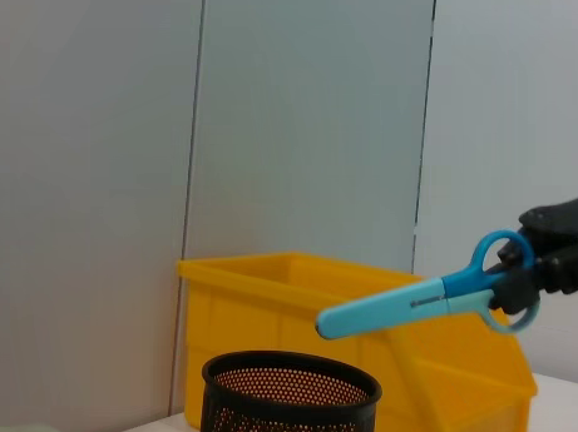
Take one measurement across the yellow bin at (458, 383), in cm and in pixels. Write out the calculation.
Real size ≈ 24.1 cm
Edges: (186, 334), (528, 367)
Size in pixels = √((528 - 186)² + (367 - 334)²) = 344 px
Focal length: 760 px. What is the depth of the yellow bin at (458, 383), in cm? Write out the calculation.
Depth = focal length × real size / size in pixels = 760 × 24.1 / 344 = 53.2 cm
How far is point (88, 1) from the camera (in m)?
0.509
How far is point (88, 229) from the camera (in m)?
0.523
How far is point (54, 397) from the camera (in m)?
0.512
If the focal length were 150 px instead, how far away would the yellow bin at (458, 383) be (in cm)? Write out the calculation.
Depth = focal length × real size / size in pixels = 150 × 24.1 / 344 = 10.5 cm
